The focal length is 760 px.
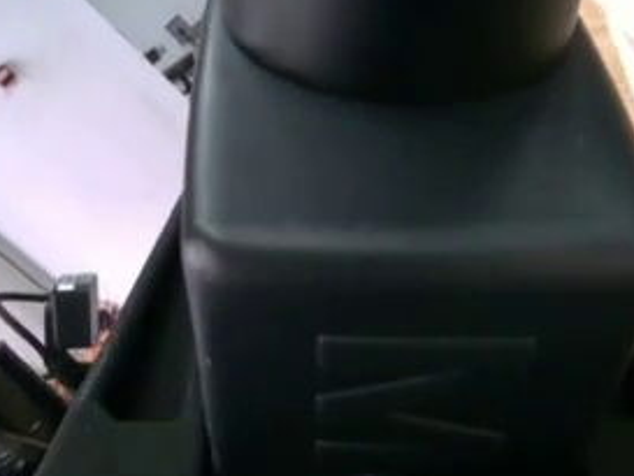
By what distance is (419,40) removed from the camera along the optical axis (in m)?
0.060

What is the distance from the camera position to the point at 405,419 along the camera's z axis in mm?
67

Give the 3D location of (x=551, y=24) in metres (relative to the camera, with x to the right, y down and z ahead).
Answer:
(0.020, -0.018, 0.063)

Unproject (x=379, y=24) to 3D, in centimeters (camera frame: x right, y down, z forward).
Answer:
(0.5, -1.7, 5.9)

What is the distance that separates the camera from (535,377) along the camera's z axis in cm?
6.4

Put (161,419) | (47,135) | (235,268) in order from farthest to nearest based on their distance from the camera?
(47,135) > (161,419) > (235,268)

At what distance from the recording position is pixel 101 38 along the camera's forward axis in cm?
350.1

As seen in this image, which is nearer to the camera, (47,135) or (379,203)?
(379,203)

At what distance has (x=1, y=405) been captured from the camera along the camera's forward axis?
1.514 ft

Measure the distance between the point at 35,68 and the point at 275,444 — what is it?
12.306 ft

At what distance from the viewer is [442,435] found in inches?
2.72

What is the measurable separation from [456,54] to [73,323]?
44.1cm

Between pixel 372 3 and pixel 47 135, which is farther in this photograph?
pixel 47 135

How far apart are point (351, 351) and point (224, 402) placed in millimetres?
13

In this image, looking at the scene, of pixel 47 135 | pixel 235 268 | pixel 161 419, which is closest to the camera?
pixel 235 268

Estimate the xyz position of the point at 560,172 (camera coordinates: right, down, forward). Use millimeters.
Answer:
(19, -5, 60)

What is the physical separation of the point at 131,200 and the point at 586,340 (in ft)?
12.456

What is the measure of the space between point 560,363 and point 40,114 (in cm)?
376.9

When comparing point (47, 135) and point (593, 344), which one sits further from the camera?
point (47, 135)

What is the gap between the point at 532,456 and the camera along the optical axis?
0.072 m

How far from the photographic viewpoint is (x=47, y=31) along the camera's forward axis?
3.461 metres

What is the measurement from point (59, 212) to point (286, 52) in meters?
3.818

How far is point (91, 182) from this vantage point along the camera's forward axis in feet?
12.038
